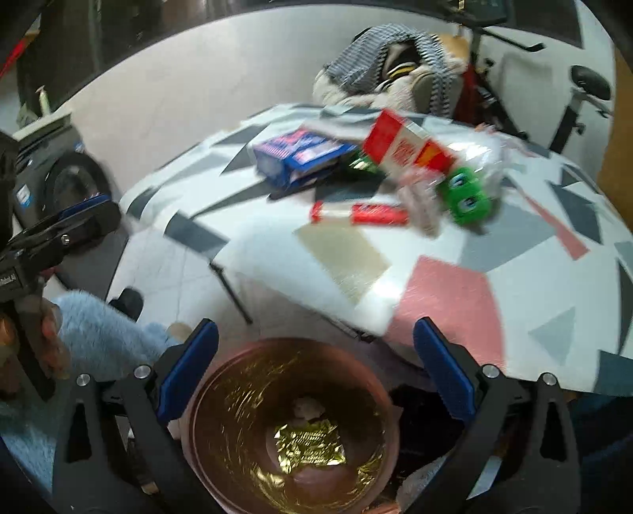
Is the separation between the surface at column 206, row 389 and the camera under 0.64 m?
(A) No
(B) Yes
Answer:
B
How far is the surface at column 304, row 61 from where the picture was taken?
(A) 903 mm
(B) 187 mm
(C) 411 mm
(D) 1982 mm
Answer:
A
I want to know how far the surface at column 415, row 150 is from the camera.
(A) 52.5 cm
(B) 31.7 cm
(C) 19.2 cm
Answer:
C
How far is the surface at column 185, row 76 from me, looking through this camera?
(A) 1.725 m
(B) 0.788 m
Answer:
B
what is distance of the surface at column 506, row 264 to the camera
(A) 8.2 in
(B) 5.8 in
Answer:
B
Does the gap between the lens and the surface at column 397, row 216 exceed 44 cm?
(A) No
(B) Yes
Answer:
A
